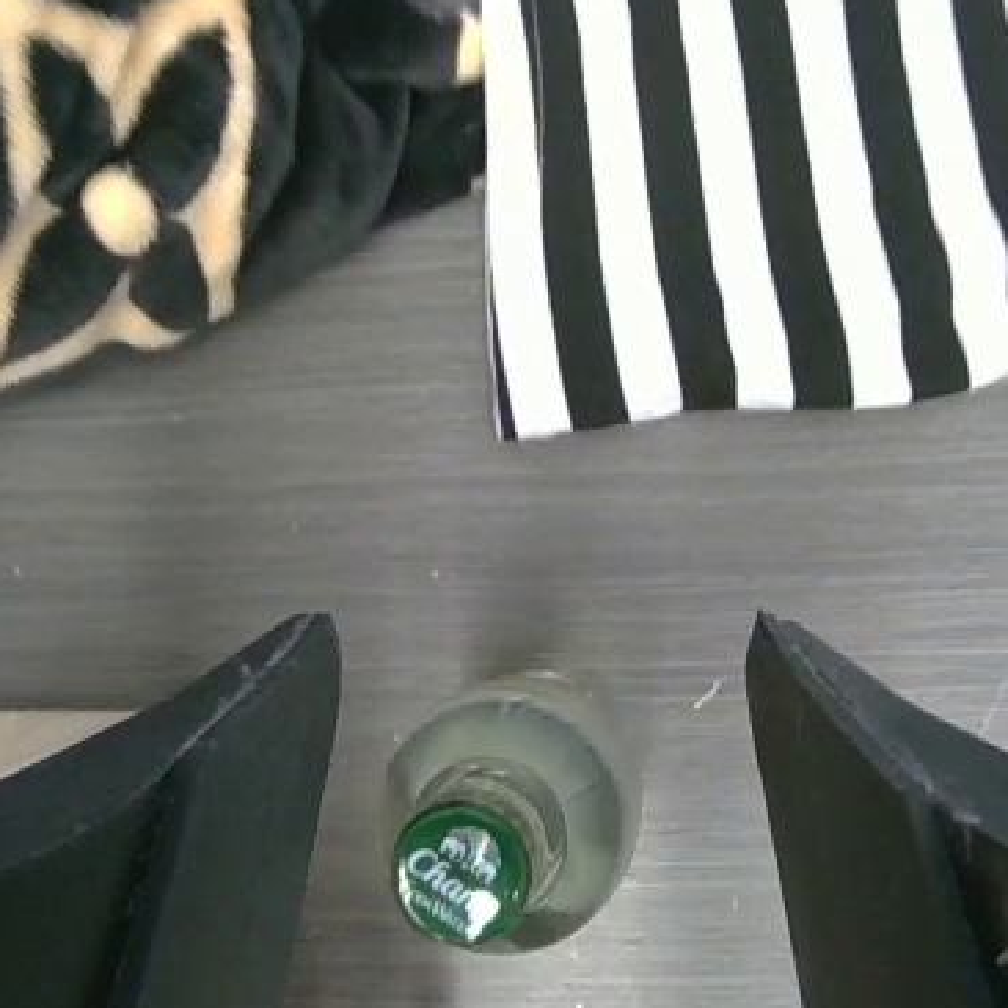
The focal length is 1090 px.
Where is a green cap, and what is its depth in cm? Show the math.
Position in the image: (464, 871)
Opposite edges: (461, 805), (461, 946)
Span in the image = 946 - 805 = 141 px
Real span ~ 2.5 cm
Depth = focal length * real span / span in the image = 1090 * 2.5 / 141 = 19.3 cm
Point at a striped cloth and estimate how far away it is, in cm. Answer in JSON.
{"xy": [860, 133], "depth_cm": 37.0}
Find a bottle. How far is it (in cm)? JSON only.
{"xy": [510, 789], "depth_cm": 22.0}
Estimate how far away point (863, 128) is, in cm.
37.0
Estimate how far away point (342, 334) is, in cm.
38.7
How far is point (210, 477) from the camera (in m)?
0.39
